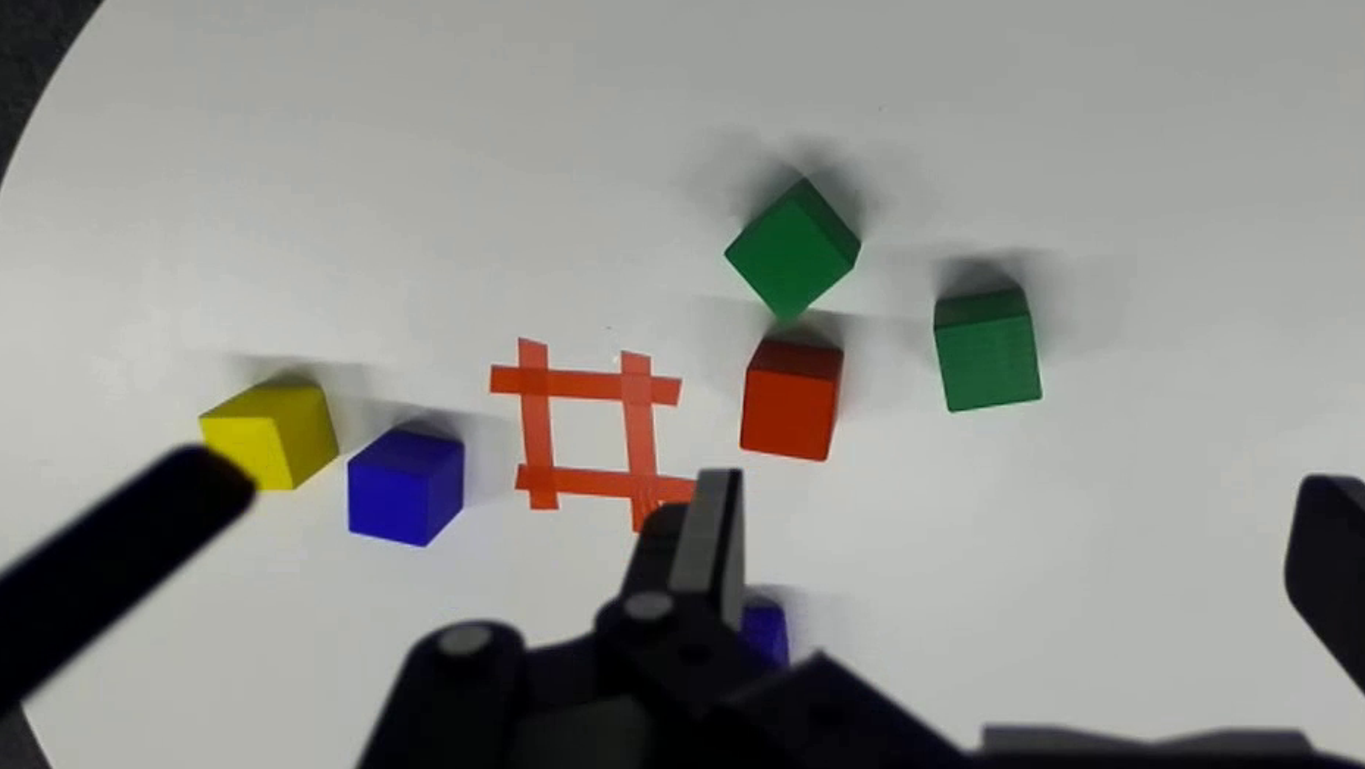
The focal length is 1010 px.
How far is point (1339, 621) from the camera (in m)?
0.146
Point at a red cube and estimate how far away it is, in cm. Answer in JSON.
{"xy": [789, 397], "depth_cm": 54.0}
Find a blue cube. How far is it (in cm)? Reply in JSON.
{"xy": [406, 485], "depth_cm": 59.3}
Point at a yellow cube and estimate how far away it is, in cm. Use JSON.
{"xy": [268, 431], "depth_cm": 59.3}
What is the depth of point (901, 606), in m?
0.638
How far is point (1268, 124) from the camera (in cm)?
50.9
